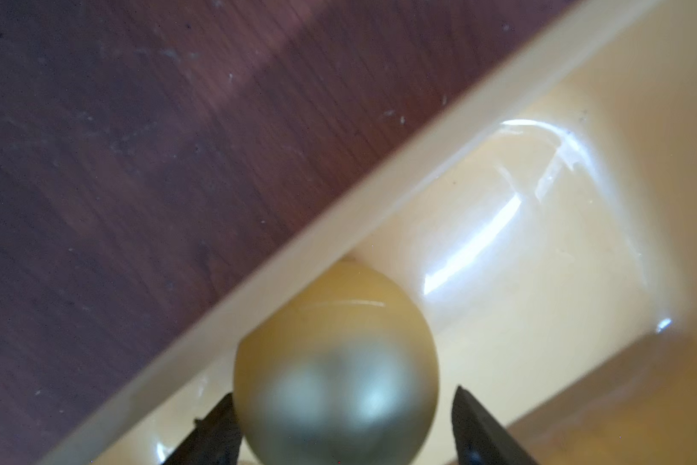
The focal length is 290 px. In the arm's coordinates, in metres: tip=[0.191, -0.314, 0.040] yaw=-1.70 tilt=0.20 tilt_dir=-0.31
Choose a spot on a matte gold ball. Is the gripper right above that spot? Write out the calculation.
Matte gold ball: pixel (368, 425)
Spot straight below the gripper: (347, 347)
Error right in the picture ≈ 0.004 m
Error up in the picture ≈ 0.007 m (as if seen from straight overhead; perspective puts the point's pixel below the landing spot)
Picture right, in the arm's axes = (cos(yaw), sin(yaw)) = (cos(-1.70), sin(-1.70)) = (-0.129, -0.992)
Picture up, in the arm's axes = (-sin(yaw), cos(yaw)) = (0.992, -0.129)
Move = error right × picture right + error up × picture up = 0.004 × (-0.129, -0.992) + 0.007 × (0.992, -0.129) = (0.006, -0.005) m
New position = tip + move = (0.191, -0.314) + (0.006, -0.005) = (0.197, -0.319) m
Distance to move = √(0.006² + (-0.005)²) = 0.008 m
Lined up (within 0.02 m)? 0.008 < 0.02, so yes
